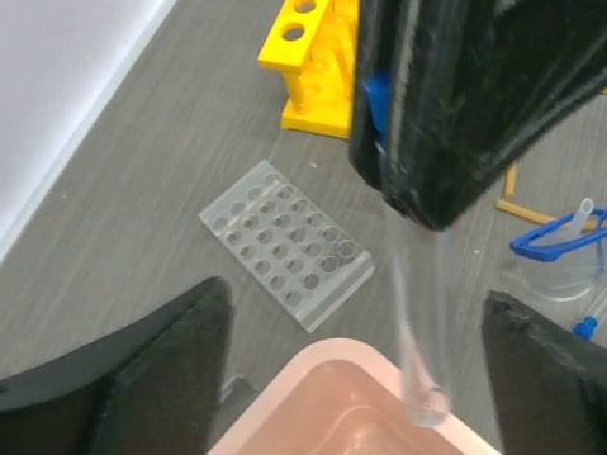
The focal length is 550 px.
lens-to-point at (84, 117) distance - 0.60 m
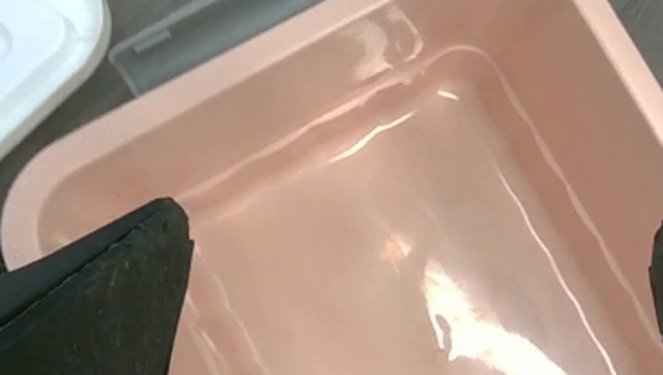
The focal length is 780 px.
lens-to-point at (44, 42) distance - 0.36 m
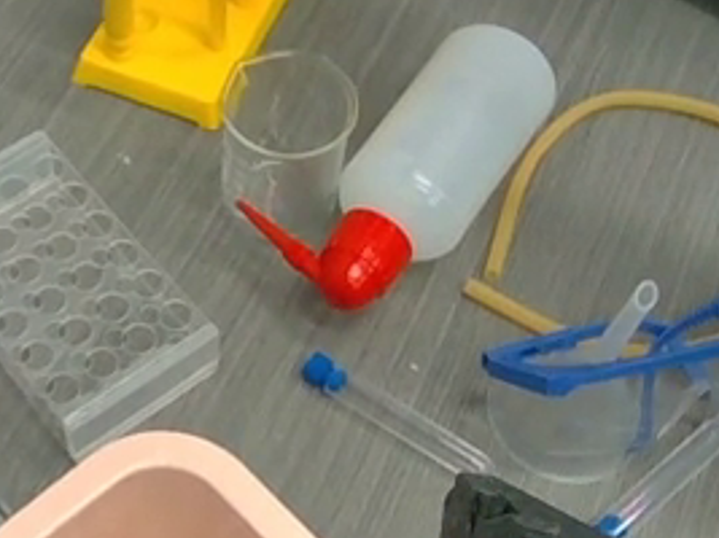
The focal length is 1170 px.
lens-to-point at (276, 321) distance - 0.52 m
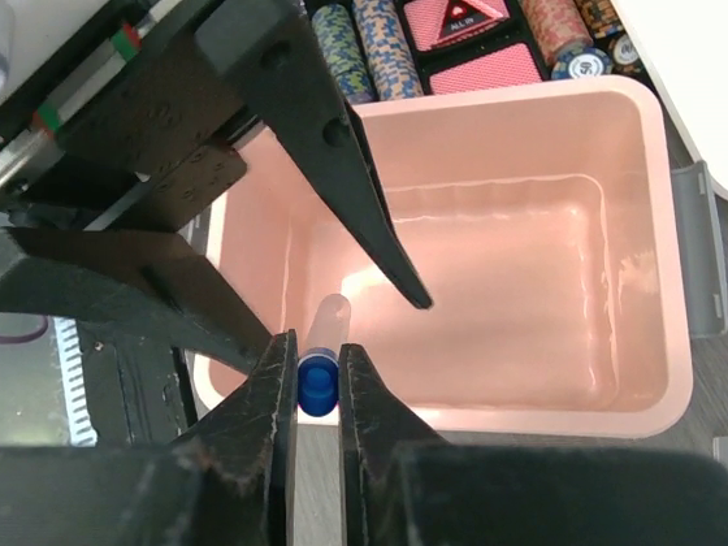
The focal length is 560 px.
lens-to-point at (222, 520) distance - 0.05 m
